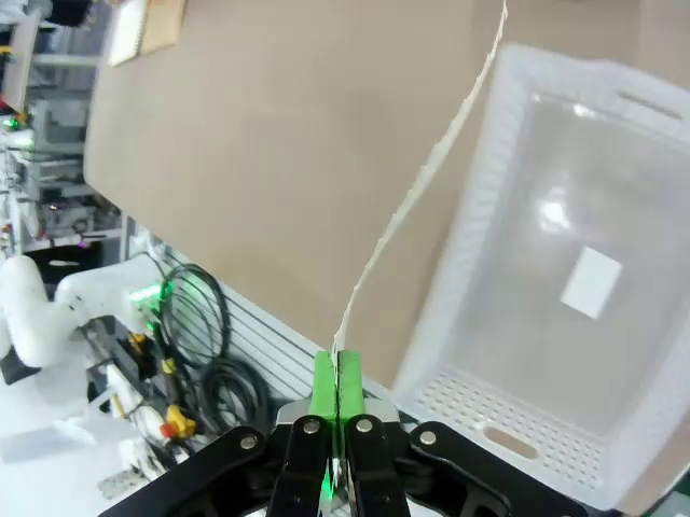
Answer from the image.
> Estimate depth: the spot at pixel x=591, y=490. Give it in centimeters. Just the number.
22.8
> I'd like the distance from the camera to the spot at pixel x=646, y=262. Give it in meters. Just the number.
0.242
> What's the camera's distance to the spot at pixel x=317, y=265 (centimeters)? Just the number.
42.4
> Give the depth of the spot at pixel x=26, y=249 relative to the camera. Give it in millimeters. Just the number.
1953
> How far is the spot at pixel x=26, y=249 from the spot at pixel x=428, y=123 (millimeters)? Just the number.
2707
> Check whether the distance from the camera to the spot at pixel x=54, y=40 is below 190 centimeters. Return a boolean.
False
